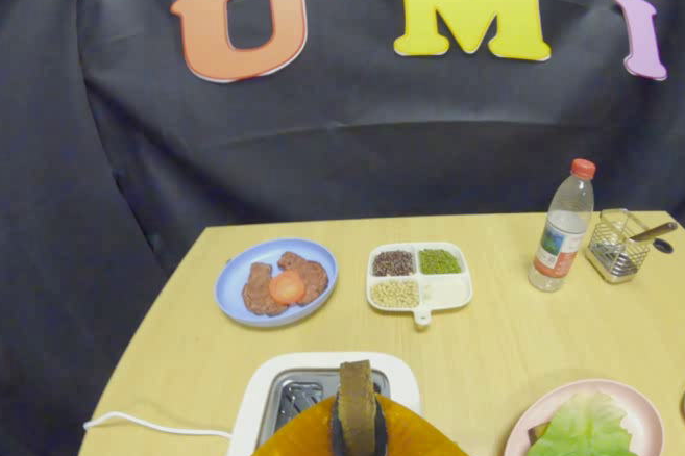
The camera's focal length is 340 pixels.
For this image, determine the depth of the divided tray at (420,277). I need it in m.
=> ~0.506 m
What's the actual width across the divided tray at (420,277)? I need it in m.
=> ~0.162 m
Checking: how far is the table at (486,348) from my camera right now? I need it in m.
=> ~0.407 m
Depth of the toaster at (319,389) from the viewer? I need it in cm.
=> ~21.2 cm
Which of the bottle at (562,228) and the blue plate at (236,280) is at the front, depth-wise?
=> the bottle
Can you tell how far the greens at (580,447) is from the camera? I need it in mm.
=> ~236 mm
